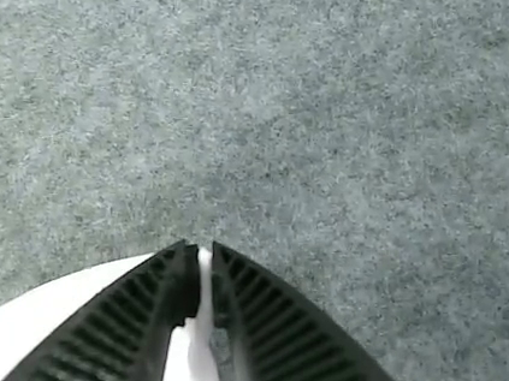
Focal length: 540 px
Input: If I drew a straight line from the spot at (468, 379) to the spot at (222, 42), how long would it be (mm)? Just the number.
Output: 146
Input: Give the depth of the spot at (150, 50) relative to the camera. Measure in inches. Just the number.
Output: 8.5
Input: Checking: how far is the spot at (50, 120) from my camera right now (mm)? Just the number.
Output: 219
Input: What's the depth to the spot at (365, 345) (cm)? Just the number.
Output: 18.1
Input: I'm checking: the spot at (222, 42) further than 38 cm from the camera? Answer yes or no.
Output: No
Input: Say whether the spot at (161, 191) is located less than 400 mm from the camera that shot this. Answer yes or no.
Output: Yes
